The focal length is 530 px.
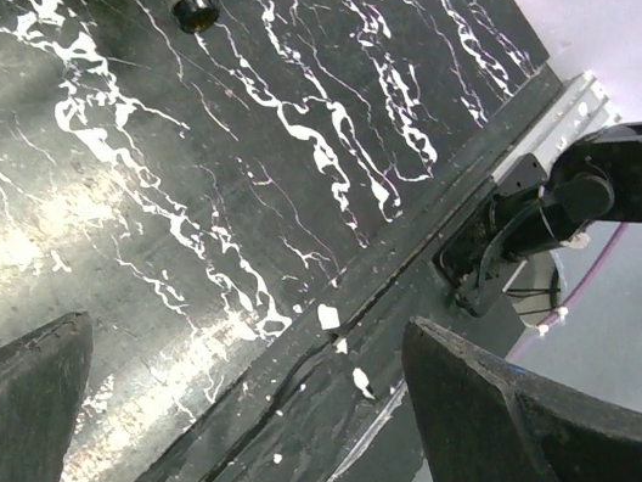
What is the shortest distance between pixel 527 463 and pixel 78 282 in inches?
11.28

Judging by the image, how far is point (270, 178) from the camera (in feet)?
1.333

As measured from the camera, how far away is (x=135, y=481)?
0.984 ft

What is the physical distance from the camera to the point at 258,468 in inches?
13.66

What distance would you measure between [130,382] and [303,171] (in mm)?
210

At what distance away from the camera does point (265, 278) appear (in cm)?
38.3

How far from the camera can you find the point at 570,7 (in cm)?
66.4

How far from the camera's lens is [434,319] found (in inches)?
18.42

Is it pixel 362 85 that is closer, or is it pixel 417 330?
pixel 417 330

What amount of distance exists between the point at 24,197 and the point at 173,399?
0.156m

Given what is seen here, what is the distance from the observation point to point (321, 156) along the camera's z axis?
44.0 centimetres

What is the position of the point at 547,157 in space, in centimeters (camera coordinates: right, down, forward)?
(24.7, -9.1, 61.7)

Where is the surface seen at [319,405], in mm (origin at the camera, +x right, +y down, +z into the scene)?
(-2, 121, 385)

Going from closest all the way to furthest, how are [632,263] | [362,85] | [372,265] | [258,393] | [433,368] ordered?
[433,368] < [258,393] < [372,265] < [362,85] < [632,263]

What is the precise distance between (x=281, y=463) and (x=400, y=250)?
0.205 m

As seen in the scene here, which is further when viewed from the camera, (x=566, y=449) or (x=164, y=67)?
(x=164, y=67)

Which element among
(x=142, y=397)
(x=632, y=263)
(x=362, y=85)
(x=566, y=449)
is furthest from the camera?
(x=632, y=263)

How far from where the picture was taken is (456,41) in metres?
0.578

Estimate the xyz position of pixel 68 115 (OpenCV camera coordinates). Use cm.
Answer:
(-16.5, -8.3, 32.9)

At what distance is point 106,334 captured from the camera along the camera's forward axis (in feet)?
1.016

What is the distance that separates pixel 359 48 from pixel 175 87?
7.58 inches

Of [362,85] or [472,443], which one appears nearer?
[472,443]

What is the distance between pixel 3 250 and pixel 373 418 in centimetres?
28.8
